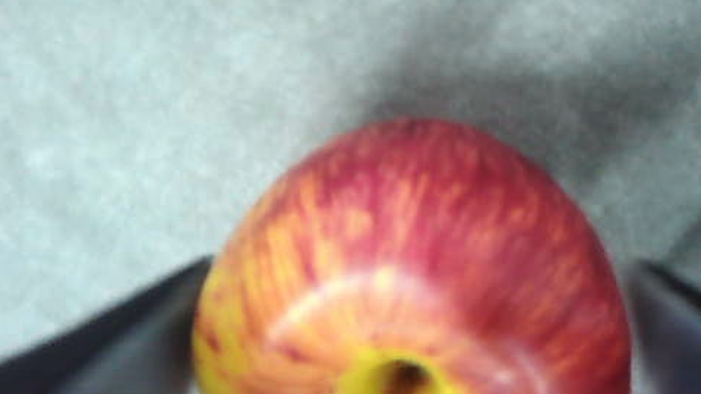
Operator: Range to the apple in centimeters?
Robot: 8.9
